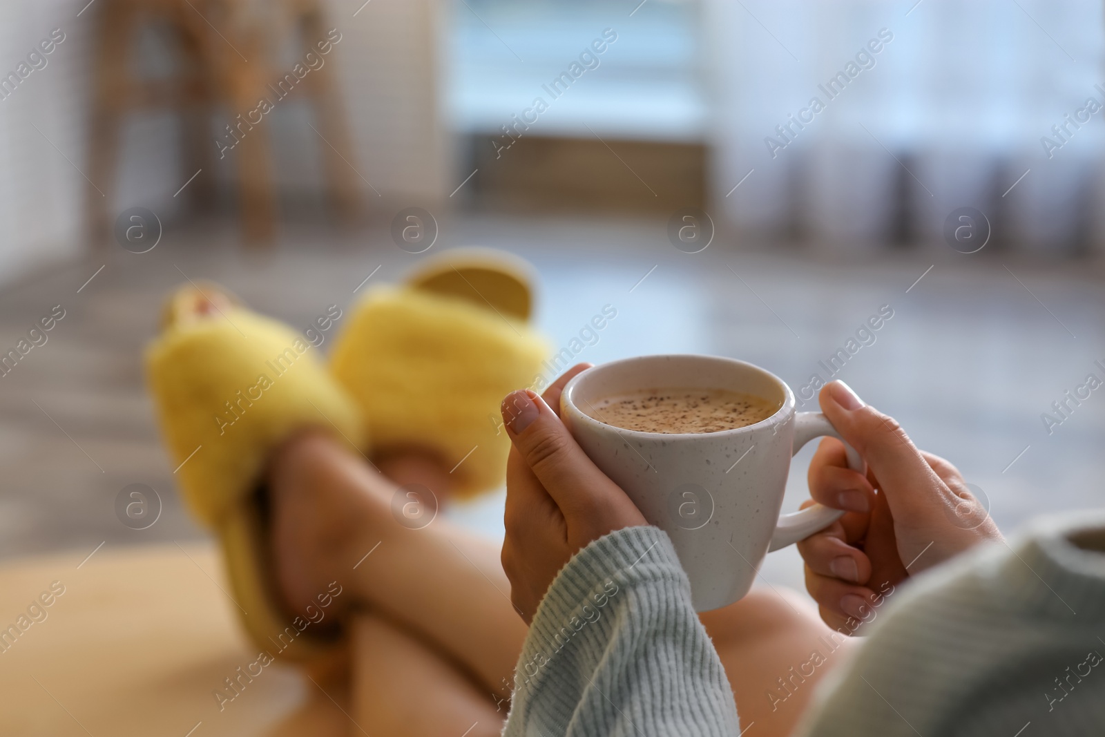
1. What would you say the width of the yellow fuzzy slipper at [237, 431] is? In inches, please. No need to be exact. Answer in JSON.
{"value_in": 5}
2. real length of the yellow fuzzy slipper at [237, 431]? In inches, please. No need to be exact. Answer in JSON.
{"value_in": 9}
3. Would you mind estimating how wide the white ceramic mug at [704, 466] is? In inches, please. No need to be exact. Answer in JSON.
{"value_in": 4}
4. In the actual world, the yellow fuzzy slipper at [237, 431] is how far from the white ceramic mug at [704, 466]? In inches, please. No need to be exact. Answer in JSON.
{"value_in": 18}
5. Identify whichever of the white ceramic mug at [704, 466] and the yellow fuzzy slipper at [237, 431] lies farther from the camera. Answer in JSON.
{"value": "yellow fuzzy slipper"}
